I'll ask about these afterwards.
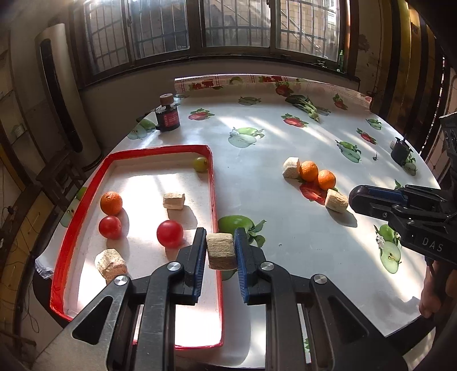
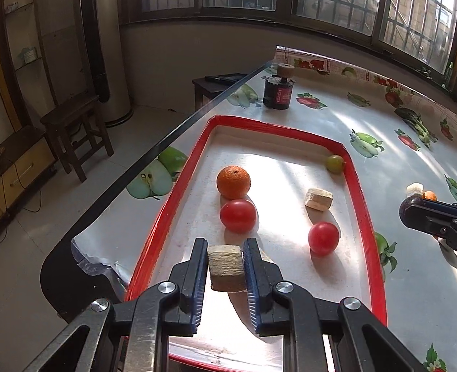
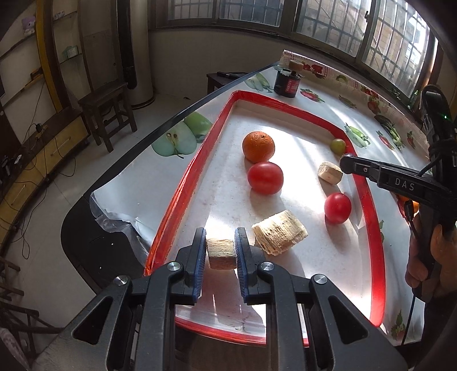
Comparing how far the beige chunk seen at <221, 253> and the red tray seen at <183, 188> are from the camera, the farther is the red tray.
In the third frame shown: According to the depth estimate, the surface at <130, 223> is 13.4 cm from the camera.
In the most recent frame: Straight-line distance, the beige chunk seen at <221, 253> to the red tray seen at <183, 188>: 5.4 cm.
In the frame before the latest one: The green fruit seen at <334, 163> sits 28.5 cm from the camera.
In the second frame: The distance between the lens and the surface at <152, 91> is 182.9 cm.
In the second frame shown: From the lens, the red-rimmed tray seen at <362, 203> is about 22.3 cm away.
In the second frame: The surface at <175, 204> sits 20.9 cm from the camera.
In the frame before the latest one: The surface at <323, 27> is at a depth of 108.4 cm.
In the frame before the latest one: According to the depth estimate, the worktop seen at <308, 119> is 40.8 cm from the camera.
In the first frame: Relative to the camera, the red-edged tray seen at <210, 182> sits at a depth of 25.8 cm.
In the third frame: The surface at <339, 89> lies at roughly 45.6 cm from the camera.
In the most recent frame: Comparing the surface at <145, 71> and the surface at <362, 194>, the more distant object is the surface at <145, 71>.
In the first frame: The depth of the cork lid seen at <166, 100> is 37.2 cm.
